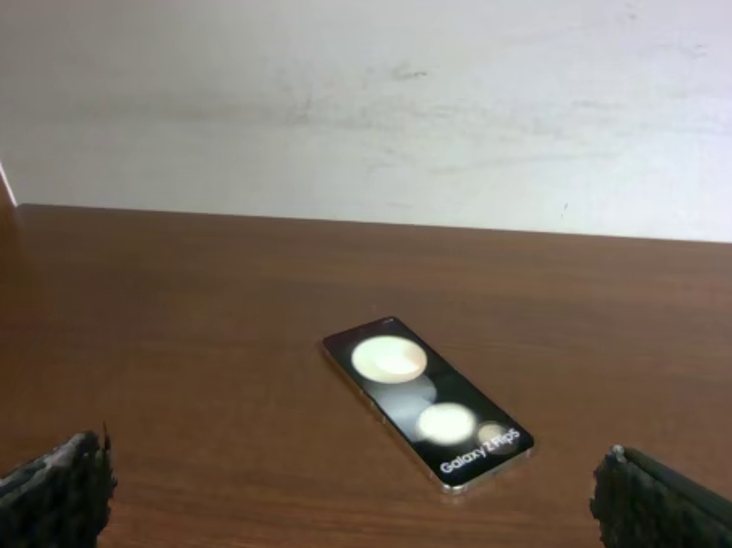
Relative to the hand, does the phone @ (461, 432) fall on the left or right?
Right.
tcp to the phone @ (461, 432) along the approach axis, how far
About 0.190 m.
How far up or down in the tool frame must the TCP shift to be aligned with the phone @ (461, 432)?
Down by 0.160 m.
